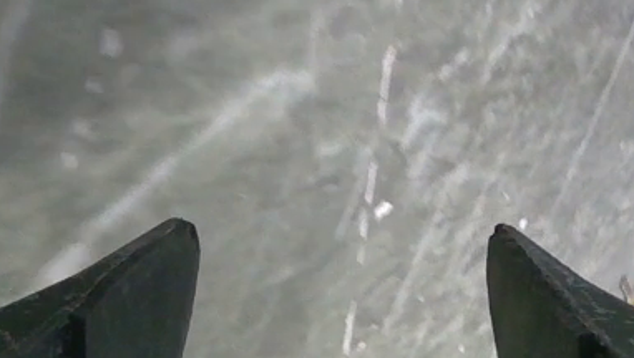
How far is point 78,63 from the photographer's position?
17.2 centimetres

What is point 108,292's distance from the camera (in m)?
0.10

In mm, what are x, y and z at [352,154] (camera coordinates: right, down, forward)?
(13, -8, 247)

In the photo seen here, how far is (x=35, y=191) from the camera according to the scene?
176 mm

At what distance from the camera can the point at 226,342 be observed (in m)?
0.24

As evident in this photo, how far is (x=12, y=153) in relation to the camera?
0.17 meters

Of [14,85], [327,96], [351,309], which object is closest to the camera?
[14,85]

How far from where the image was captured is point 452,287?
0.32 meters

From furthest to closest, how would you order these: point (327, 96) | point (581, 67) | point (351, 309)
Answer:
point (581, 67) → point (351, 309) → point (327, 96)

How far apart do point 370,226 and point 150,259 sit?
0.510 ft

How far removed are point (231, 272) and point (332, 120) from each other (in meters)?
0.06

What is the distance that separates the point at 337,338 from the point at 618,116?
0.21 meters

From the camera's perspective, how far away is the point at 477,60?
0.908 feet

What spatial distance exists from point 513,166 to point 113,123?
0.660ft

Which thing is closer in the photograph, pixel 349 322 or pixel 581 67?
pixel 349 322

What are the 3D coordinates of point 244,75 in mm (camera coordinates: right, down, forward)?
(-20, -30, 205)

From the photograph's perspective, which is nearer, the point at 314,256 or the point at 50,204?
the point at 50,204

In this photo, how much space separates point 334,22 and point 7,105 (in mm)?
98

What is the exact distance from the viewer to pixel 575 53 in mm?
328

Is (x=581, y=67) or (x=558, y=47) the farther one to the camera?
(x=581, y=67)

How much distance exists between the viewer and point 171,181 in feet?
0.66

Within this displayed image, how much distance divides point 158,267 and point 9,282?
0.07 meters

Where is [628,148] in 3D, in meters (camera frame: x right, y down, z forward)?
(0.184, -0.018, 0.409)
